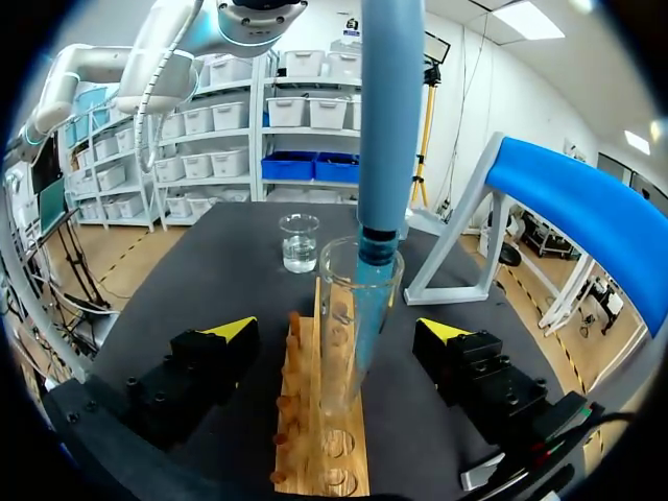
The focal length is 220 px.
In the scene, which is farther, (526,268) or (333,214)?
(526,268)

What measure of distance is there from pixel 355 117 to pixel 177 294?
160.4 cm

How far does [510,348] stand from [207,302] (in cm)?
47.1

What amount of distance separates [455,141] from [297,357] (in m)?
2.593

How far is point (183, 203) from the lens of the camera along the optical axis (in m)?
1.782

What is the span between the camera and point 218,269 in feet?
1.151

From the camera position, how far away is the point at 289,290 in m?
0.329

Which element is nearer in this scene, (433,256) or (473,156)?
(433,256)

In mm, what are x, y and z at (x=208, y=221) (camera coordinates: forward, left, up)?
(503, 341, 58)

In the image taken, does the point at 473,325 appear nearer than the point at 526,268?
Yes

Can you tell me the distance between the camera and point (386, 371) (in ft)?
0.728

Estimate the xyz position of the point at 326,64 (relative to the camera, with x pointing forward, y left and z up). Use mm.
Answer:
(1380, 104, 1496)

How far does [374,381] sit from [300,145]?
222.3 cm

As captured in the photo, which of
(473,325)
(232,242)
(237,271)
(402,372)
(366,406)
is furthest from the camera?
(232,242)

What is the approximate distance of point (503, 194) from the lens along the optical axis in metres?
0.229

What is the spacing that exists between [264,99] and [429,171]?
1824mm

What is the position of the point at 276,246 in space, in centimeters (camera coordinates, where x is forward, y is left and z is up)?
(43.2, 12.6, -0.5)

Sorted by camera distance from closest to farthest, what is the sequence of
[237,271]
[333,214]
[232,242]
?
[237,271]
[232,242]
[333,214]

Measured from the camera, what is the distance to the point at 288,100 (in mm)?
1321

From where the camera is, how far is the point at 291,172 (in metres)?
1.634

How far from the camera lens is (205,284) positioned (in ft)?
1.029

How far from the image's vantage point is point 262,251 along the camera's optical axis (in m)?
0.414

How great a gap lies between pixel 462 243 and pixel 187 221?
2958 mm
